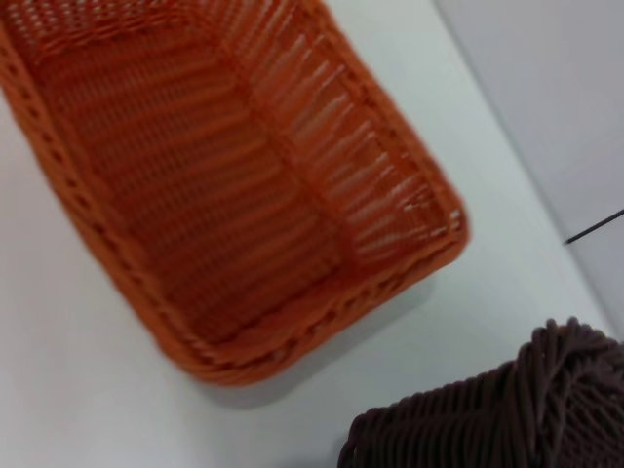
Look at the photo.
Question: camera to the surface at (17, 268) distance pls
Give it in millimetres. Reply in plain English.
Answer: From the viewpoint of this photo, the surface at (17, 268) is 338 millimetres away.

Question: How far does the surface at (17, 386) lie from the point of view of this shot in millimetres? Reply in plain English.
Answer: In this image, the depth of the surface at (17, 386) is roughly 317 millimetres.

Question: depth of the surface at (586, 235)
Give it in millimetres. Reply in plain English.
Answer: The range from the camera to the surface at (586, 235) is 537 millimetres.

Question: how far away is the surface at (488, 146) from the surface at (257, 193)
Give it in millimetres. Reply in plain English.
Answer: The vector from the surface at (257, 193) to the surface at (488, 146) has a length of 252 millimetres.

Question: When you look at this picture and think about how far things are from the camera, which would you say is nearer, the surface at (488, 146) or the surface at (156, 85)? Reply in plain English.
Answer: Of the surface at (156, 85) and the surface at (488, 146), the one nearer the lens is the surface at (156, 85).

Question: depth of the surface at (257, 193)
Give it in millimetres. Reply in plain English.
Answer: Looking through the camera, the surface at (257, 193) is about 438 millimetres away.

